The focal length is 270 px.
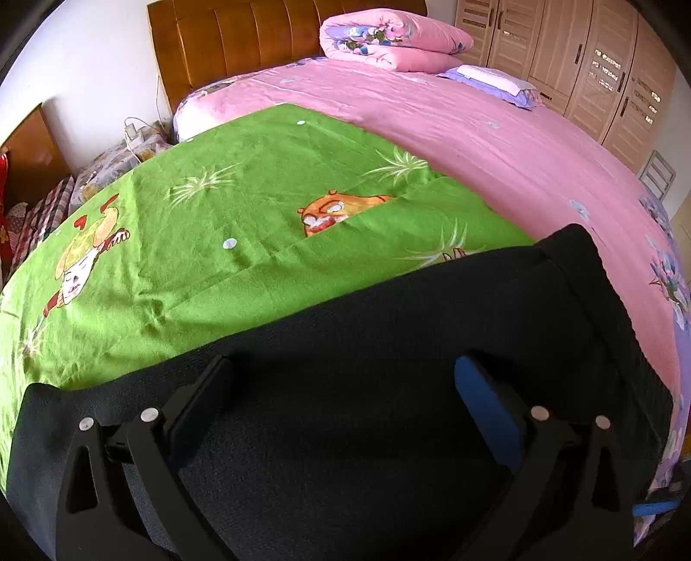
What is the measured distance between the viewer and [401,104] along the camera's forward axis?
53.8cm

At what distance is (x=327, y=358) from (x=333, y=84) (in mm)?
832

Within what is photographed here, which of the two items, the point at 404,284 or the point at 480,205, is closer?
the point at 404,284

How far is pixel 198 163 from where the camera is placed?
219 millimetres

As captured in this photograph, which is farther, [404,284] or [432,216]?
[432,216]

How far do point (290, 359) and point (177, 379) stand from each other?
51 mm

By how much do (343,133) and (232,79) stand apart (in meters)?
0.983

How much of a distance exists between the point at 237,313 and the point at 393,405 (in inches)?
3.48

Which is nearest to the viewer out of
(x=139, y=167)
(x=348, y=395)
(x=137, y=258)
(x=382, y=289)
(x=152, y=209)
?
(x=348, y=395)

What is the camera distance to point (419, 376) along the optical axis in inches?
4.02

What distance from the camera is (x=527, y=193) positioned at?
355 millimetres

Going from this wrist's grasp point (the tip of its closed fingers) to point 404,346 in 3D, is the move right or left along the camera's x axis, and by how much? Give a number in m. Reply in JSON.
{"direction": "right", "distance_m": 0.026}

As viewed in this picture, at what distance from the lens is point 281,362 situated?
10.6 centimetres

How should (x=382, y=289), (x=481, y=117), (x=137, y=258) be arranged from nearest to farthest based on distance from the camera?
1. (x=382, y=289)
2. (x=137, y=258)
3. (x=481, y=117)

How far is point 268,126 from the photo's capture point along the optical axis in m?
0.260

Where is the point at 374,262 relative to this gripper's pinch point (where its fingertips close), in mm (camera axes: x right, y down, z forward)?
(17, -47, 20)

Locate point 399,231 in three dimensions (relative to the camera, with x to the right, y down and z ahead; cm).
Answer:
(3.5, -3.4, 16.5)

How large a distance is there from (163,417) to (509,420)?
0.105 metres

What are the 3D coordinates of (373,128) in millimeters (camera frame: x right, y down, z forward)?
(54, -295, 442)

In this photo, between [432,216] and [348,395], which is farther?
[432,216]

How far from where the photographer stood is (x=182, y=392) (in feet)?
0.240

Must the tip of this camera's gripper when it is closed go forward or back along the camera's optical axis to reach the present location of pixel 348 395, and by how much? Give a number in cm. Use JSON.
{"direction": "back", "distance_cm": 3.1}

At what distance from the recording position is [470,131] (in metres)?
0.472

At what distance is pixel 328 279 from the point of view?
0.470ft

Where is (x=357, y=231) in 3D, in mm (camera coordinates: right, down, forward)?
(8, -33, 164)

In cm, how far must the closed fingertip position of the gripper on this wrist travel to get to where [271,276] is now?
5.8
